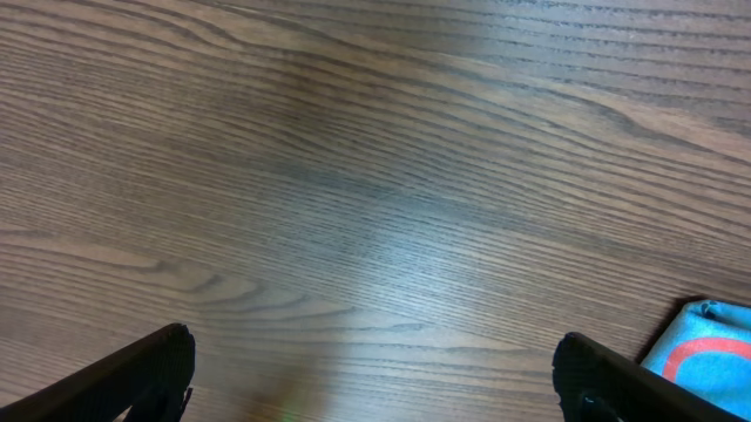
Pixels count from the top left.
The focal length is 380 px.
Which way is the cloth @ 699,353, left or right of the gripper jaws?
right

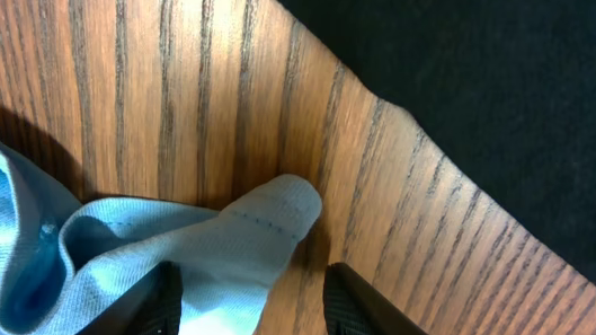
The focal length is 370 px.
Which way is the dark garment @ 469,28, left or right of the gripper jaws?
right

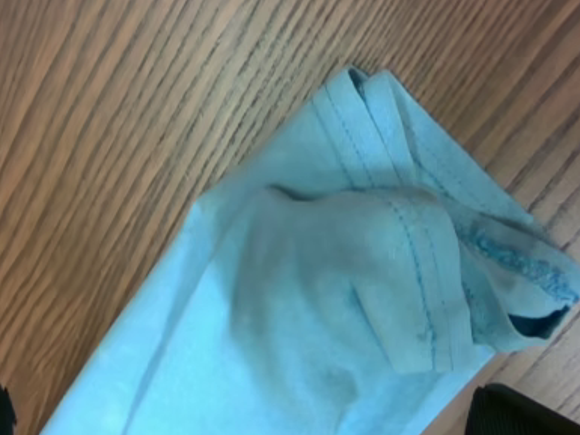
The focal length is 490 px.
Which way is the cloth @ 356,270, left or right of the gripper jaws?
right

